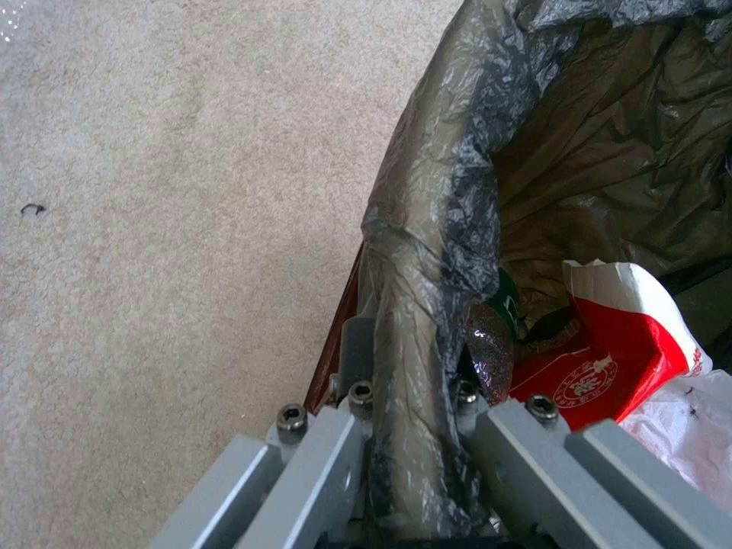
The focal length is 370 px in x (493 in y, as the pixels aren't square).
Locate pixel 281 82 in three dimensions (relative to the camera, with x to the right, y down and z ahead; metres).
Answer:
(-0.101, -0.181, 0.455)

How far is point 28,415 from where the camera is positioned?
1.064ft

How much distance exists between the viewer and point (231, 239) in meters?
0.394

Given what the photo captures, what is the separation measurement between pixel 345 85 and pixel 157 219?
251mm

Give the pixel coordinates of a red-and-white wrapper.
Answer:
(610, 358)

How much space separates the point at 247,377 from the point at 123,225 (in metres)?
0.176

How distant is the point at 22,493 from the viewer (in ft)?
1.014

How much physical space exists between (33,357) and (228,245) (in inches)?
7.40

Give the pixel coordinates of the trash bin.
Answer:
(435, 229)

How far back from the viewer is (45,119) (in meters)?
0.398

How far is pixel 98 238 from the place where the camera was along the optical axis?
371 millimetres

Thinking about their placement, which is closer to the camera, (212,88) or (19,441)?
(19,441)

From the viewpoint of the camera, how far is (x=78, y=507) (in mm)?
313

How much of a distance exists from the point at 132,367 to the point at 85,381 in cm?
4.1

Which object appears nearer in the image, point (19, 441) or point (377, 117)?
point (19, 441)

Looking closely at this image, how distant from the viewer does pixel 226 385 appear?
35.8 cm

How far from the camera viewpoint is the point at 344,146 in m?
0.446

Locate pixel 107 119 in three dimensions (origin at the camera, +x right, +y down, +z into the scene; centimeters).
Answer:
(-28.5, -13.2, 40.7)
